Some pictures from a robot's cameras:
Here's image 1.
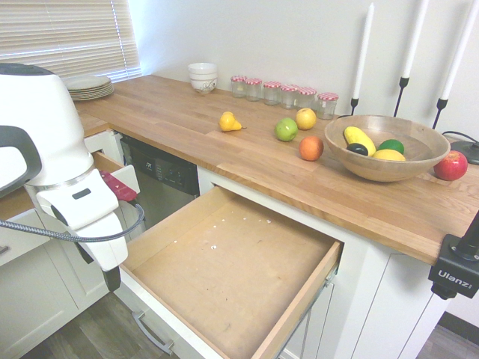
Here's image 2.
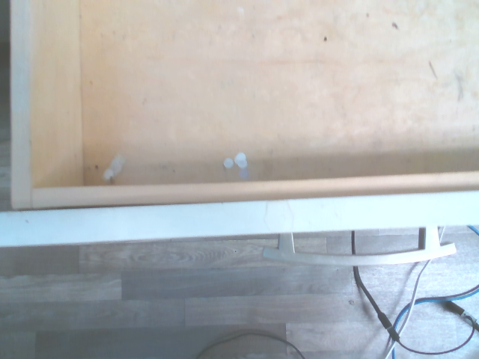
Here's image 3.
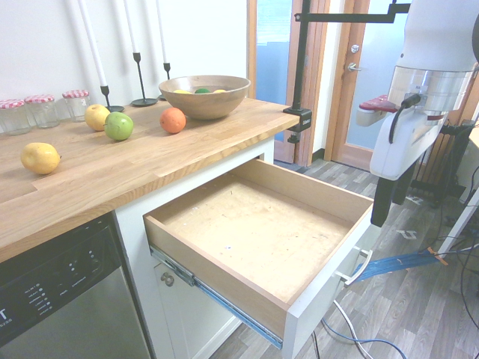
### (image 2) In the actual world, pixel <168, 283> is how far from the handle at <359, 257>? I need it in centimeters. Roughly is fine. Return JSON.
{"result_cm": 80}

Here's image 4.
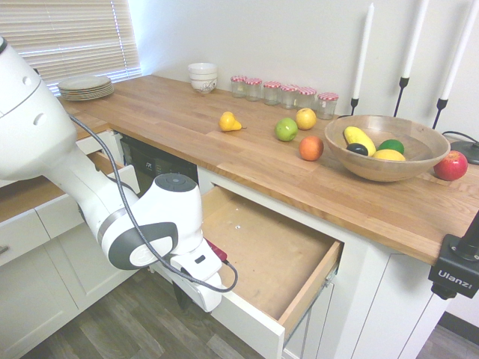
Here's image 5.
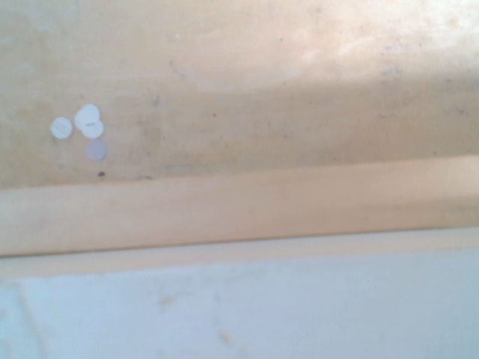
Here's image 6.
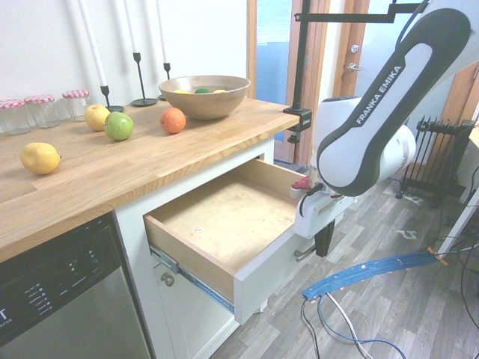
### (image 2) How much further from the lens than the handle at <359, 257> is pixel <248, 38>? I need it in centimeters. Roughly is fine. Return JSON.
{"result_cm": 5}

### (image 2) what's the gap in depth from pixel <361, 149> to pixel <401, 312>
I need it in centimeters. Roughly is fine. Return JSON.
{"result_cm": 66}

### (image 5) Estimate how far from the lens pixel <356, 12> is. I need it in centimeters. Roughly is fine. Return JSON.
{"result_cm": 16}

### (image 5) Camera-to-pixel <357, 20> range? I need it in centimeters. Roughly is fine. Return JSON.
{"result_cm": 16}

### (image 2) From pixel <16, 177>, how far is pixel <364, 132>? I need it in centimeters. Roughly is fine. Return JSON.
{"result_cm": 25}

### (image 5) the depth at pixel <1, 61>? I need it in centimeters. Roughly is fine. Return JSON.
{"result_cm": 17}

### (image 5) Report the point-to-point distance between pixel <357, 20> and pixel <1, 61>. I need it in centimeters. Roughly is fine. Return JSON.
{"result_cm": 13}

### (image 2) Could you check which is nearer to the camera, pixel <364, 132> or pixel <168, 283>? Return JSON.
{"result": "pixel <364, 132>"}

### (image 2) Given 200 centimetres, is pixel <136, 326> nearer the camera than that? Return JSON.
{"result": true}

